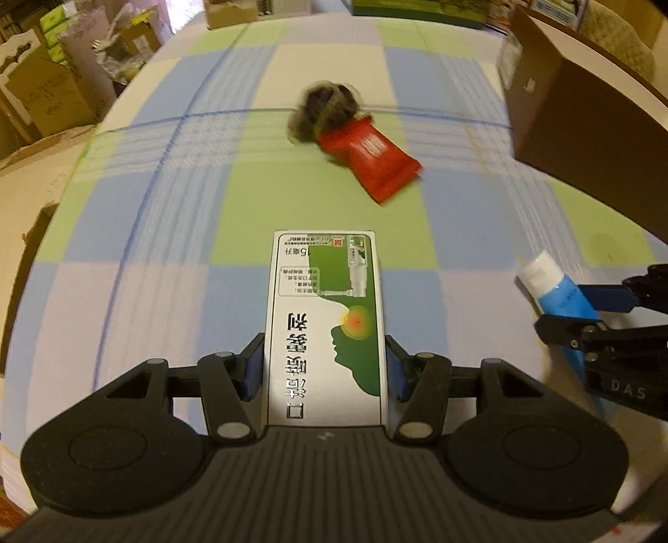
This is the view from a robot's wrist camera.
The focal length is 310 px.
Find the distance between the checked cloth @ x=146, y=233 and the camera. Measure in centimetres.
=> Depth: 20.9cm.
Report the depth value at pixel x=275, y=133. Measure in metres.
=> I'd estimate 0.260m.
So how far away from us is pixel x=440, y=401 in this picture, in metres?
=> Roughly 0.071m from the viewpoint.
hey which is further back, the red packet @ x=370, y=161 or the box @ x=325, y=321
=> I'd go with the red packet.
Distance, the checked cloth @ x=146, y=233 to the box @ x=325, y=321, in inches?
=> I'd say 6.3in.
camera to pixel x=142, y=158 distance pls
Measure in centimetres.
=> The camera is 25.0cm from pixel x=142, y=158.
